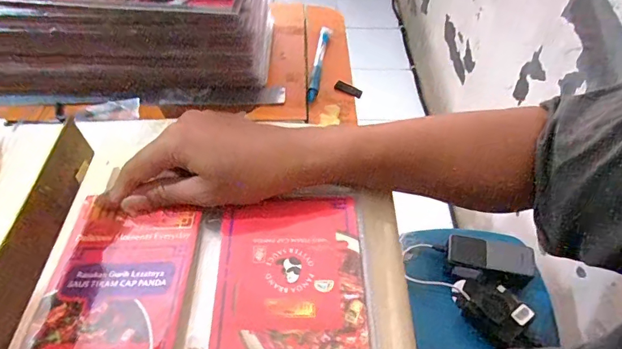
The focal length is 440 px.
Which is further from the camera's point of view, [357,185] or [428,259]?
[428,259]

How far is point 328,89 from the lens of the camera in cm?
46.7

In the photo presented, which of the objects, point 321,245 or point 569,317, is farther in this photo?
point 569,317

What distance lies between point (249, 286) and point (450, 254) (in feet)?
1.572

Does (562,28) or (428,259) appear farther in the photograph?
(562,28)

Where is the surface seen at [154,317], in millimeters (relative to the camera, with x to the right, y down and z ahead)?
(-106, 97, 295)

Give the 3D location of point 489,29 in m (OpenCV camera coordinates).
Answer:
(0.474, -0.386, 1.160)

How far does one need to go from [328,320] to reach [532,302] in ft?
1.607

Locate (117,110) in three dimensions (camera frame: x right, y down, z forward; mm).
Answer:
(-187, -62, 424)

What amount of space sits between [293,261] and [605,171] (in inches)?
8.96

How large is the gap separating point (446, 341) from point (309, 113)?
41.3 centimetres

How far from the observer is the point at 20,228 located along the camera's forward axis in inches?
11.47

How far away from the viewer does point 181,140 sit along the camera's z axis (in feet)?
1.056

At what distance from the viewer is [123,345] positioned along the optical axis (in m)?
0.286

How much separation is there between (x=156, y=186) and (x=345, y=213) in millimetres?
149

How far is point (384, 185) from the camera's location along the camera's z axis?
38.4 centimetres

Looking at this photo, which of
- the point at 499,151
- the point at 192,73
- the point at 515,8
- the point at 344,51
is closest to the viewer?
the point at 499,151

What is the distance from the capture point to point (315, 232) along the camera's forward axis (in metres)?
0.338

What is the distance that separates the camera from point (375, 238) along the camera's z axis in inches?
13.83

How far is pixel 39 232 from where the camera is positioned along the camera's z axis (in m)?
0.303

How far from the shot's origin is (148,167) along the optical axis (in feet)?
1.094

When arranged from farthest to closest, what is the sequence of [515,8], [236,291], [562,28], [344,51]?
[515,8] > [562,28] > [344,51] > [236,291]

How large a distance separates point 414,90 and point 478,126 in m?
1.485
